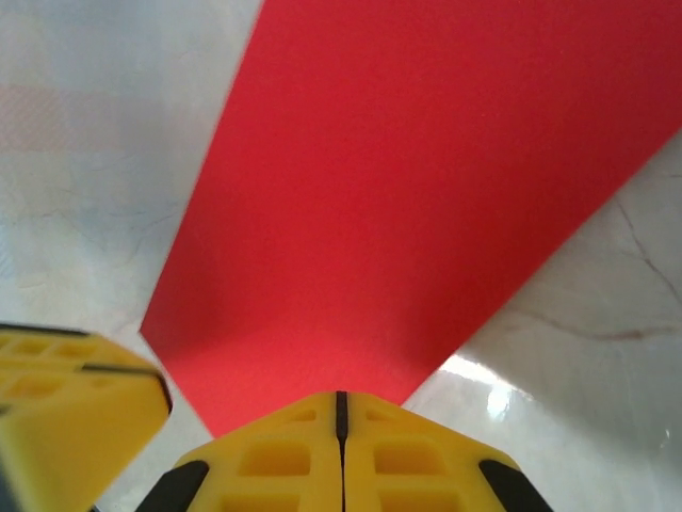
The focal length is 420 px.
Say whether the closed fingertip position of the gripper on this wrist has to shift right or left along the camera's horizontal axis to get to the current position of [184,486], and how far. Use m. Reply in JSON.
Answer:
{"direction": "left", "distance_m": 0.022}

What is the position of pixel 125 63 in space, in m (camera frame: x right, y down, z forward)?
(-0.089, -0.082, 0.176)

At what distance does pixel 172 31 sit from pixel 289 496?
0.523 feet

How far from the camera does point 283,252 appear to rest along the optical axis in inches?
5.34

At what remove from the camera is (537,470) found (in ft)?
0.33

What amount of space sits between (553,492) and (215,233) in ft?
0.43

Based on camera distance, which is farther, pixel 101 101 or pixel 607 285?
pixel 101 101

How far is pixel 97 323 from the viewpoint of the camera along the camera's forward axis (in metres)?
0.25

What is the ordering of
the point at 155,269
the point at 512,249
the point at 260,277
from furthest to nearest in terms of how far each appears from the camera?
the point at 155,269, the point at 260,277, the point at 512,249

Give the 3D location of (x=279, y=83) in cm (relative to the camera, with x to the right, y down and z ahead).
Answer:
(-1.7, -5.2, 12.5)

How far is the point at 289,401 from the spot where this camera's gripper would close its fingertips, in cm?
6.1

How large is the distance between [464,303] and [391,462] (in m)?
0.04

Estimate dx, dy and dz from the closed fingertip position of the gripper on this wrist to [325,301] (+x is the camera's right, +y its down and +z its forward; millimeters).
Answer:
(-5, -22, 36)

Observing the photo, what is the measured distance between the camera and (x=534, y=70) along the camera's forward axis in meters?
0.08

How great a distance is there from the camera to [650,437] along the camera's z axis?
84mm

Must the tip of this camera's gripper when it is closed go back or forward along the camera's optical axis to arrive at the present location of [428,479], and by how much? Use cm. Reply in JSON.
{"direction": "back", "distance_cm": 3.4}

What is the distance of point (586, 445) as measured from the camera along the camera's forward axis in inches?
3.61

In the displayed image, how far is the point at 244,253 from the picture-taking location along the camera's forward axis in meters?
0.15

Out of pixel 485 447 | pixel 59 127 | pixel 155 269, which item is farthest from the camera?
pixel 59 127

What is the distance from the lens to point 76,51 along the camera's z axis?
0.659 feet

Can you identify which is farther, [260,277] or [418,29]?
[260,277]

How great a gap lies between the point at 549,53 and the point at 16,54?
296 millimetres

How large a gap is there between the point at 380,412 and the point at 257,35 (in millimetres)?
113

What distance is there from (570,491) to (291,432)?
0.231ft

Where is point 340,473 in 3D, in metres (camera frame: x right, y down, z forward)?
(0.001, 0.032, 0.061)

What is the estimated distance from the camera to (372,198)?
11.1 centimetres
